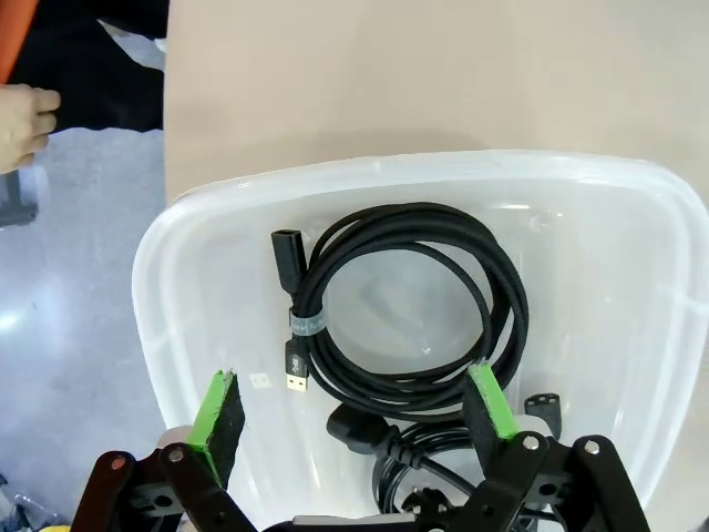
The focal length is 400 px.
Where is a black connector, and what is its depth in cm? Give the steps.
Position in the image: (286, 241)
Opposite edges: (284, 230), (297, 292)
Size in pixels = √((297 − 284)² + (292 − 230)²) = 63 px
True size ≈ 3.3 cm
Depth = focal length × true size / size in pixels = 400 × 3.3 / 63 = 21.0 cm
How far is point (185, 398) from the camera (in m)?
0.143
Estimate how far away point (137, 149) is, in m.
1.113
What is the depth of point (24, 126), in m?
0.283
